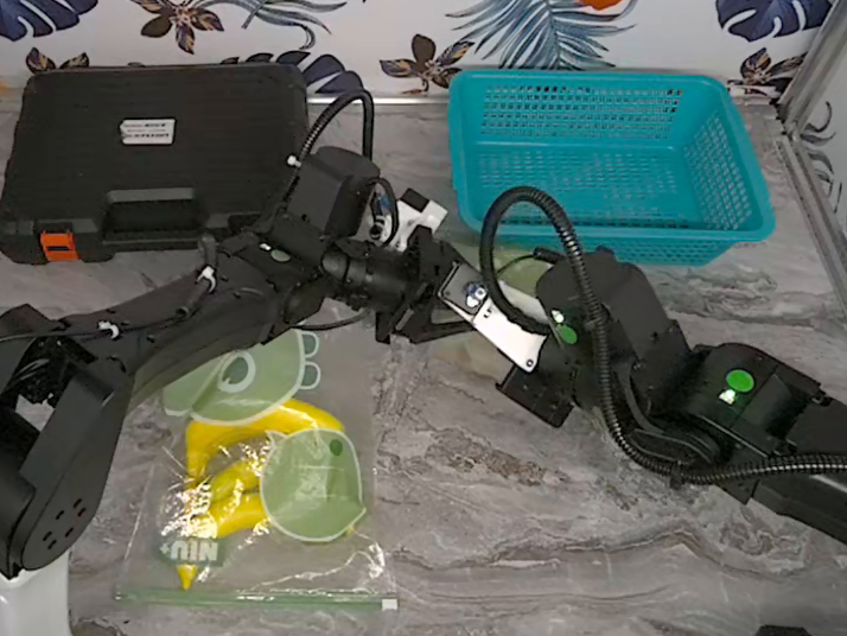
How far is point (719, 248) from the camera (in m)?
1.043
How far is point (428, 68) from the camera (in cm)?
125.4
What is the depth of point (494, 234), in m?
0.603
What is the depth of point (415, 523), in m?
0.876
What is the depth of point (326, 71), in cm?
125.0
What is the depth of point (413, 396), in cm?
96.4
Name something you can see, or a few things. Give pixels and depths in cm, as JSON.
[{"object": "black plastic tool case", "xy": [123, 158], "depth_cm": 108.8}, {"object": "yellow bananas in left bag", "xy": [224, 490], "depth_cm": 87.3}]
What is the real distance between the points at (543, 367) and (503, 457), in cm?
30.1
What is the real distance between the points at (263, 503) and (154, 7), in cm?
66.0
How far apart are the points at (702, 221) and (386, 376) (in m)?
0.451
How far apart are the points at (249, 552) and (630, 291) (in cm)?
47.5
